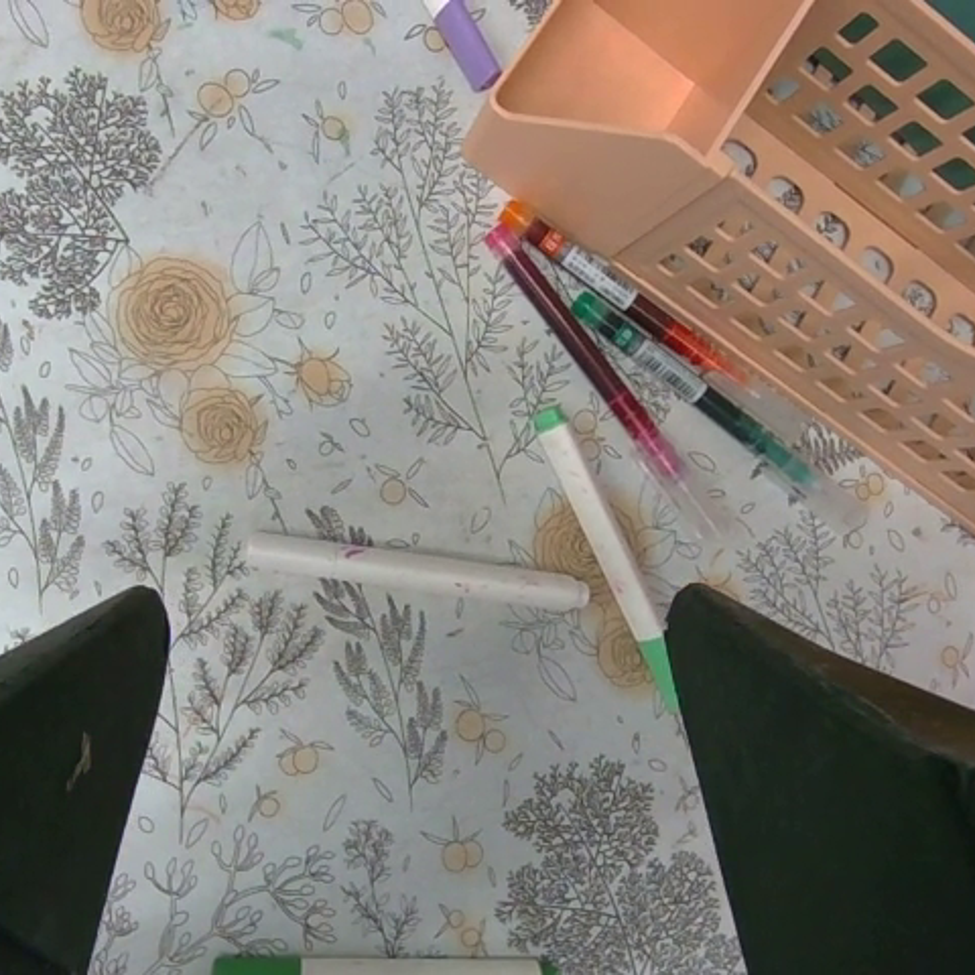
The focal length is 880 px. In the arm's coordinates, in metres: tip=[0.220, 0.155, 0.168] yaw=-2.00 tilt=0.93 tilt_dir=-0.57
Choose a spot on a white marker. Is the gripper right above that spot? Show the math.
White marker: at (301, 557)
Going straight down, the gripper lands at: (341, 572)
Gap right in the image ≈ -0.015 m
Gap up in the image ≈ 0.005 m
Image right, in the arm's axes = (cos(yaw), sin(yaw)) = (cos(-2.00), sin(-2.00)) = (-0.416, -0.909)
Image up, in the arm's axes = (-sin(yaw), cos(yaw)) = (0.909, -0.416)
Move = gap right × image right + gap up × image up = -0.015 × (-0.416, -0.909) + 0.005 × (0.909, -0.416) = (0.011, 0.012) m
Goal = tip + move = (0.220, 0.155) + (0.011, 0.012) = (0.231, 0.167) m
Distance to move = √(0.011² + 0.012²) = 0.016 m
Lined up (within 0.02 m)? 0.016 < 0.02, so yes
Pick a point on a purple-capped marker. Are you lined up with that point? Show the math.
Purple-capped marker: at (464, 51)
Going straight down, the gripper lands at: (341, 572)
Gap right in the image ≈ 0.045 m
Gap up in the image ≈ 0.188 m
Image right, in the arm's axes = (cos(yaw), sin(yaw)) = (cos(-2.00), sin(-2.00)) = (-0.416, -0.909)
Image up, in the arm's axes = (-sin(yaw), cos(yaw)) = (0.909, -0.416)
Move = gap right × image right + gap up × image up = 0.045 × (-0.416, -0.909) + 0.188 × (0.909, -0.416) = (0.152, -0.119) m
Goal = tip + move = (0.220, 0.155) + (0.152, -0.119) = (0.372, 0.036) m
Distance to move = √(0.152² + (-0.119)²) = 0.193 m
Lined up (within 0.02 m)? 0.193 ≥ 0.02, so no
